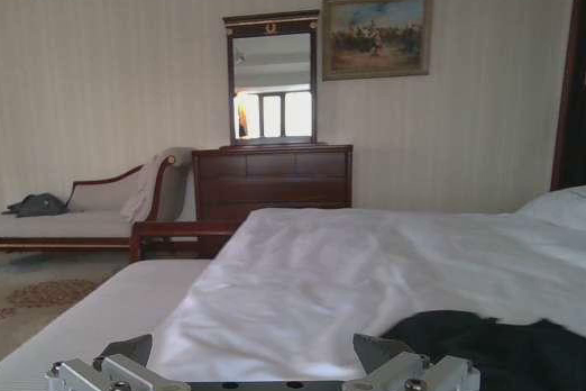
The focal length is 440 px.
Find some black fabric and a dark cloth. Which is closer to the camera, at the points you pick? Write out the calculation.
Black fabric: pixel (554, 373), depth: about 46.2 cm
Dark cloth: pixel (37, 205), depth: about 360.8 cm
Depths: 46.2 < 360.8
Answer: black fabric
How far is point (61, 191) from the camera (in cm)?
389.0
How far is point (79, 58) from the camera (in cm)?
363.4
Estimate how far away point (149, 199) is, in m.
3.07
